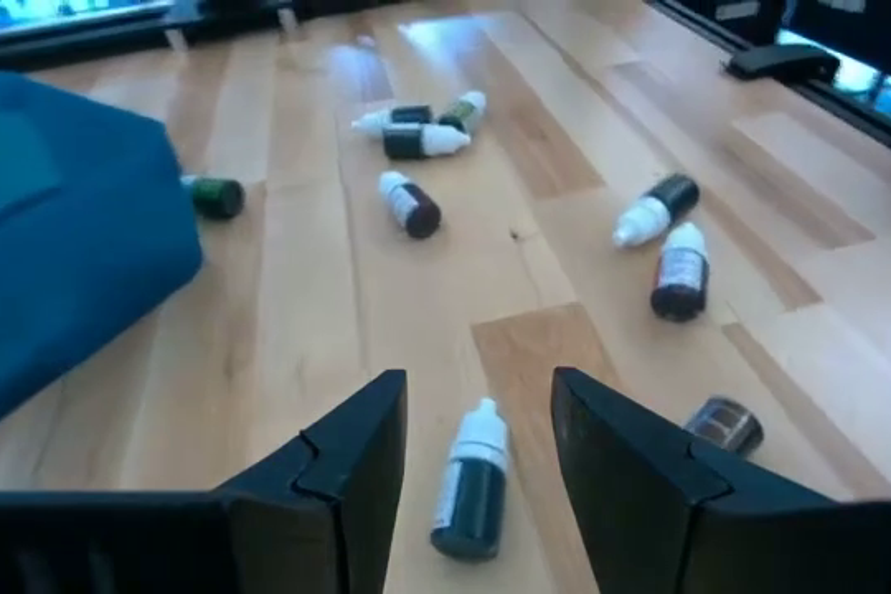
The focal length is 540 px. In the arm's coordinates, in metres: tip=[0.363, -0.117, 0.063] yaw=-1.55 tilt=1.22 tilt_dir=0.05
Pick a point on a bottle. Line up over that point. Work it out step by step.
Bottle: at (469, 518)
Where the gripper would land: (491, 519)
Gap right in the image ≈ -0.006 m
Gap up in the image ≈ 0.000 m
Image right, in the arm's axes = (cos(yaw), sin(yaw)) = (cos(-1.55), sin(-1.55)) = (0.021, -1.000)
Image up, in the arm's axes = (-sin(yaw), cos(yaw)) = (1.000, 0.021)
Move = gap right · image right + gap up · image up = -0.006 · (0.021, -1.000) + 0.000 · (1.000, 0.021) = (0.000, 0.006) m
New position = tip + move = (0.363, -0.117) + (0.000, 0.006) = (0.363, -0.111) m
Length of the move = √(0.000² + 0.006²) = 0.006 m
Lined up before moving (within 0.02 m)? 0.006 < 0.02, so yes
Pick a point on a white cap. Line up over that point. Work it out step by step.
White cap: at (480, 443)
Where the gripper would land: (491, 519)
Gap right in the image ≈ -0.002 m
Gap up in the image ≈ 0.022 m
Image right, in the arm's axes = (cos(yaw), sin(yaw)) = (cos(-1.55), sin(-1.55)) = (0.021, -1.000)
Image up, in the arm's axes = (-sin(yaw), cos(yaw)) = (1.000, 0.021)
Move = gap right · image right + gap up · image up = -0.002 · (0.021, -1.000) + 0.022 · (1.000, 0.021) = (0.022, 0.002) m
New position = tip + move = (0.363, -0.117) + (0.022, 0.002) = (0.385, -0.115) m
Length of the move = √(0.022² + 0.002²) = 0.022 m
Lined up before moving (within 0.02 m)? 0.022 ≥ 0.02, so no
